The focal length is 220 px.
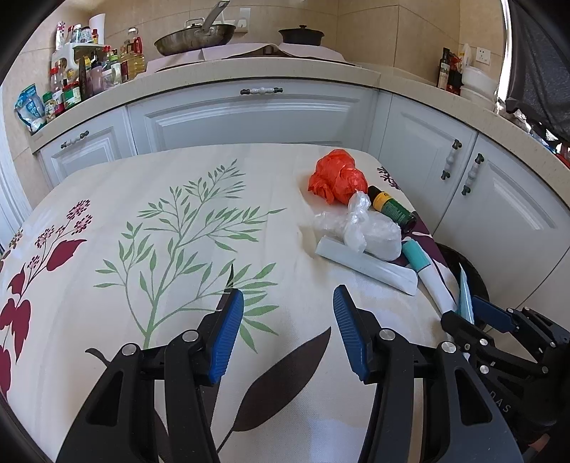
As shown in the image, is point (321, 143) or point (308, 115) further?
point (321, 143)

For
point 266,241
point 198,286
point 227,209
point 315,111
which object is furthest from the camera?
point 315,111

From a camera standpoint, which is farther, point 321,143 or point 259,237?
point 321,143

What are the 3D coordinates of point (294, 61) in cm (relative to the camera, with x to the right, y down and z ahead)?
(1.7, -48.2, 44.8)

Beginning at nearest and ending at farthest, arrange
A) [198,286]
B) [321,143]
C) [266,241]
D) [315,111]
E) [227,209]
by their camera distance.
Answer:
[198,286], [266,241], [227,209], [315,111], [321,143]

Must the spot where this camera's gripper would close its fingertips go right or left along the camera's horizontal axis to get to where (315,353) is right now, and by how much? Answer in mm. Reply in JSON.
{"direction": "right", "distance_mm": 18}

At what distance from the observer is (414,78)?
0.600m

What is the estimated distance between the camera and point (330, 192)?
22.8 centimetres

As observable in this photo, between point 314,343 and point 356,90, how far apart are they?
0.732 meters

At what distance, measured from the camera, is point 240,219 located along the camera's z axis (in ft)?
0.702

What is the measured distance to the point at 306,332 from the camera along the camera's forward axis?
136mm

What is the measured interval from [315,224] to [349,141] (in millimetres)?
633

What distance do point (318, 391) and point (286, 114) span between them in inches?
25.99

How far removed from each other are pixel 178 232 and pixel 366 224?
0.172 metres

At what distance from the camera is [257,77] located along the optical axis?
1.535 feet

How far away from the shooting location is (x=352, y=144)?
722mm

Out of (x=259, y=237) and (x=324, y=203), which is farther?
(x=324, y=203)

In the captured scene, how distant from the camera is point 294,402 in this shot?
0.102 metres

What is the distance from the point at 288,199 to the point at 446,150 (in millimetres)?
492

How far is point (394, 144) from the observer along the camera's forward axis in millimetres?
618

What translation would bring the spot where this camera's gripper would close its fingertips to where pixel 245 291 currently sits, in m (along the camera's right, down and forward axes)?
(-0.031, 0.004, 0.026)

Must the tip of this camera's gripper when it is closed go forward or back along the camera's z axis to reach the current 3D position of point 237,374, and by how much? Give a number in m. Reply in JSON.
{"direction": "back", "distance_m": 0.018}

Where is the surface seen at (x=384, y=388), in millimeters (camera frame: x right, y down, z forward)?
(29, 44, 49)

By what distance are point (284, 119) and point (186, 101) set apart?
296 millimetres

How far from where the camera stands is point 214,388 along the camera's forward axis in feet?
0.342

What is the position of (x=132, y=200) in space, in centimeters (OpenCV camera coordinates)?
(-21.1, -5.2, 23.8)

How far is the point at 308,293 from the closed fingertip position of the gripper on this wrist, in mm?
32
